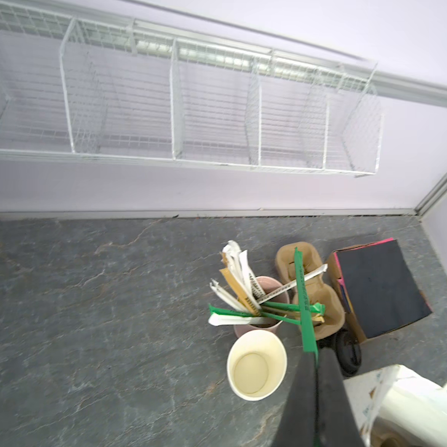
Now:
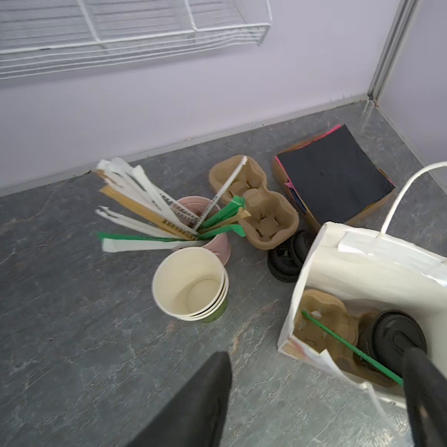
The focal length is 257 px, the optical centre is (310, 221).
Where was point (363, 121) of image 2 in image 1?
[408, 235]
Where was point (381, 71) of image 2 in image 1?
[432, 198]
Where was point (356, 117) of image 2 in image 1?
[403, 230]
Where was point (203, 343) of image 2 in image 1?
[235, 416]
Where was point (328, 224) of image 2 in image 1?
[400, 368]
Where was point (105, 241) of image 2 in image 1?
[213, 314]
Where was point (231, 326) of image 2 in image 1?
[262, 406]
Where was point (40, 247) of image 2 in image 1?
[124, 274]
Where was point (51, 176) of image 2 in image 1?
[148, 213]
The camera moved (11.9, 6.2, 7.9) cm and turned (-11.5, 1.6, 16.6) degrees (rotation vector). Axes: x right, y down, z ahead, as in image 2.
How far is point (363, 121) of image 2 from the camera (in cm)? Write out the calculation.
Same point in image 1: (408, 235)
Lens distortion: small, but non-square pixels can throw off triangulation
Depth ~ 75.8 cm
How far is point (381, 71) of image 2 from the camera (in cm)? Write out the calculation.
Same point in image 1: (432, 198)
Lens distortion: small, but non-square pixels can throw off triangulation
Depth ~ 77.1 cm
